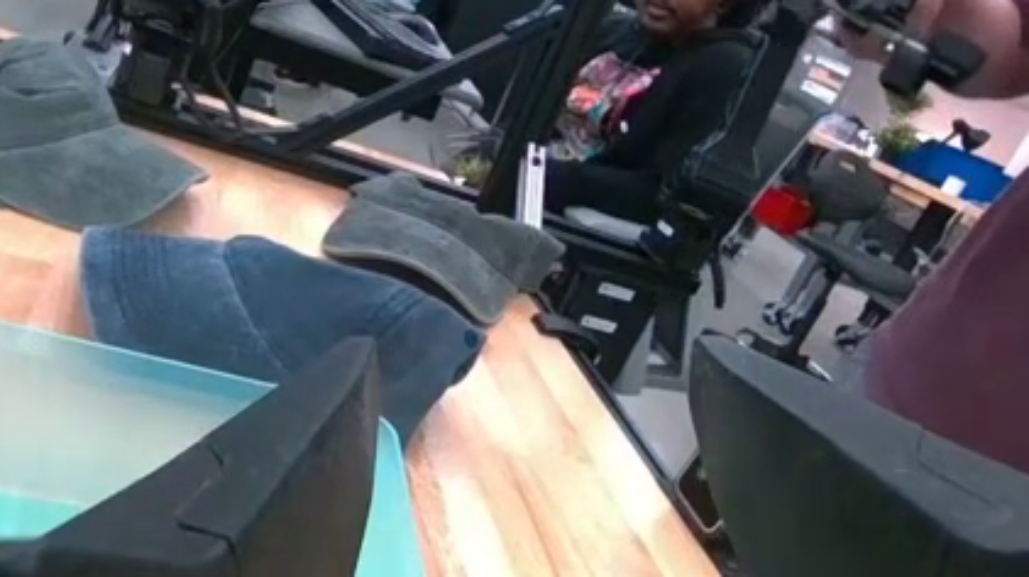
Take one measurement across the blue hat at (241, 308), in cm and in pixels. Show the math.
Actual span ≈ 20.1 cm
Edge pixels: (82, 255), (458, 380)
Apparent span = √((458 − 82)² + (380 − 255)²) = 396 px
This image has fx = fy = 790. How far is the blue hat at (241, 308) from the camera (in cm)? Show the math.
Distance = focal length × actual span ÷ apparent span = 790 × 20.1 ÷ 396 = 40.1 cm
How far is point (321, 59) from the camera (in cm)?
115.5
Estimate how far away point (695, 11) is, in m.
1.511
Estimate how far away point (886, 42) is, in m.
0.556
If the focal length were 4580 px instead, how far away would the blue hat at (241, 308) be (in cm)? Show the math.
Distance = focal length × actual span ÷ apparent span = 4580 × 20.1 ÷ 396 = 232.5 cm
